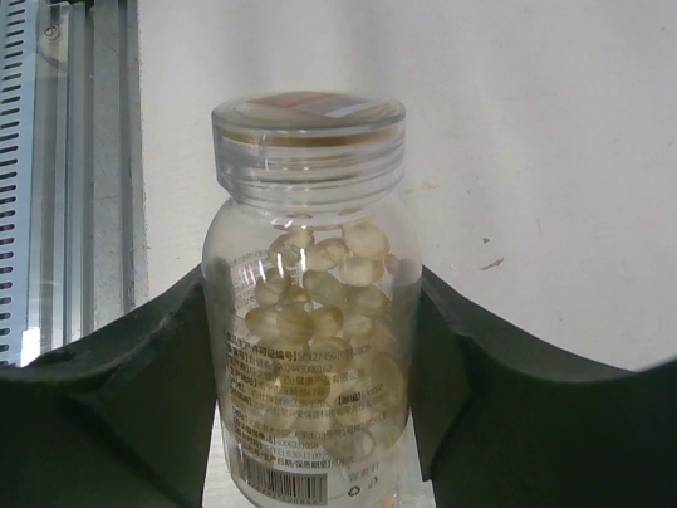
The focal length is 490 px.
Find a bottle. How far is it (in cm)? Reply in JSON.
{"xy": [310, 265], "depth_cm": 9.5}
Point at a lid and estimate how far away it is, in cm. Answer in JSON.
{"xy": [305, 146], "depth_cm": 8.8}
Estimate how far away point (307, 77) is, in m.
0.37
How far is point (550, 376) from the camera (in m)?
0.06
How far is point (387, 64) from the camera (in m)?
0.37
